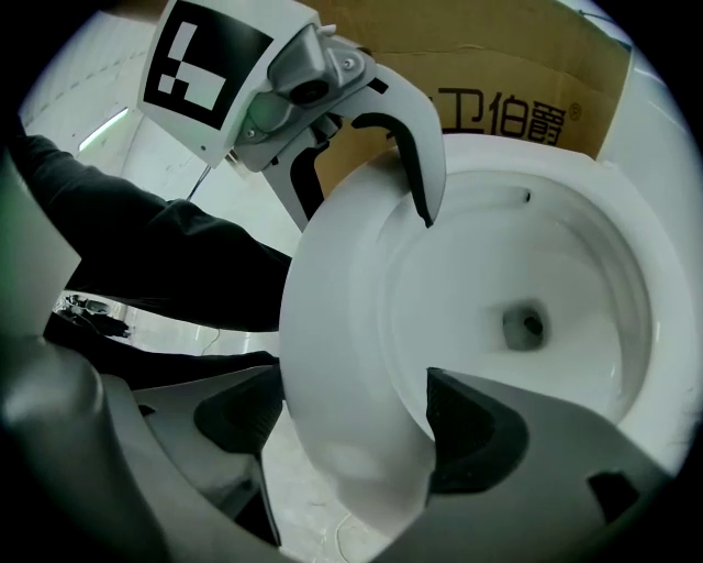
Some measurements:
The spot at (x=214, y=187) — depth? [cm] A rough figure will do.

Approximately 123 cm

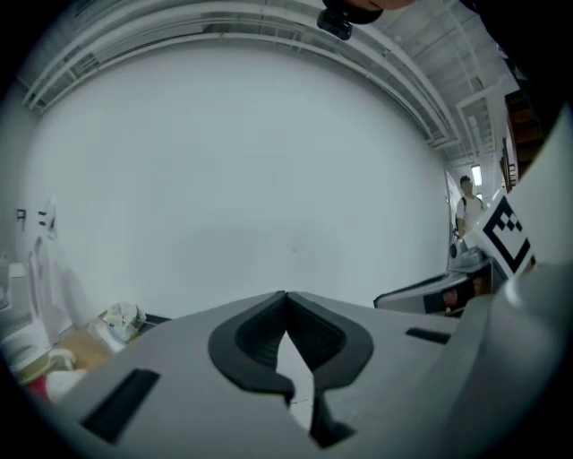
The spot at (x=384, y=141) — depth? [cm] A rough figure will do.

Approximately 86 cm

